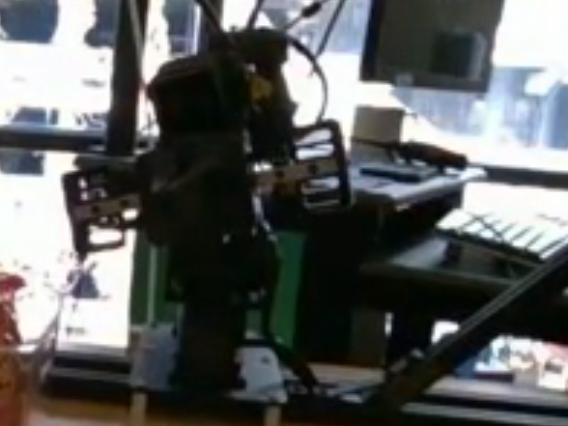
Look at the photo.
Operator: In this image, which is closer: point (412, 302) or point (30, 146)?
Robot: Point (412, 302).
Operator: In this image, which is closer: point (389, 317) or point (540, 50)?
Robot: Point (389, 317).
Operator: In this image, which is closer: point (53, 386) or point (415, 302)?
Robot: Point (53, 386).
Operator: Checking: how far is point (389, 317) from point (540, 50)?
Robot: Approx. 228.9 cm.
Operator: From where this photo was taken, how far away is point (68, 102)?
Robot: Approx. 292.9 cm.
